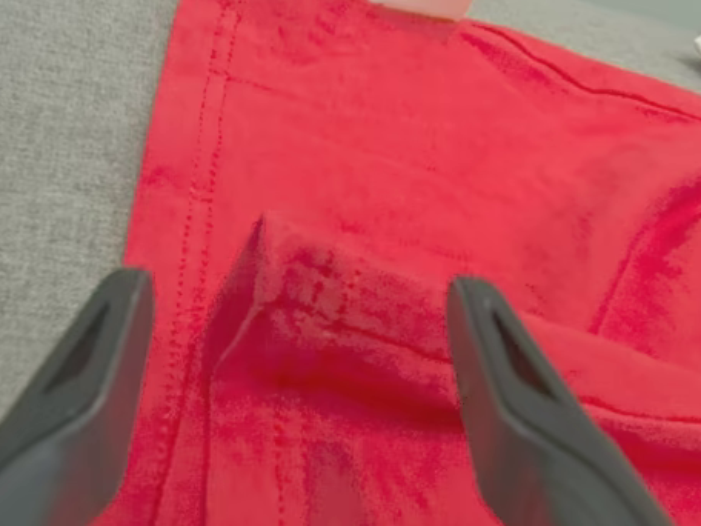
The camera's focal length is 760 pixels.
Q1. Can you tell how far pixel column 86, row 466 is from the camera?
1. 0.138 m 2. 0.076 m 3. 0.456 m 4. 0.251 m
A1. 2

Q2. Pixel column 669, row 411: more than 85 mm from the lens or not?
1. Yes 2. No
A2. 1

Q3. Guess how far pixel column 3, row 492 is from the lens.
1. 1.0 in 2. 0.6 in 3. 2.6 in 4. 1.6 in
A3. 3

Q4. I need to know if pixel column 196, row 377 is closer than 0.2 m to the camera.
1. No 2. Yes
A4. 2

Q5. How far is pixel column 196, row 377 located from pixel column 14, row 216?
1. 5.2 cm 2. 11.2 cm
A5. 1

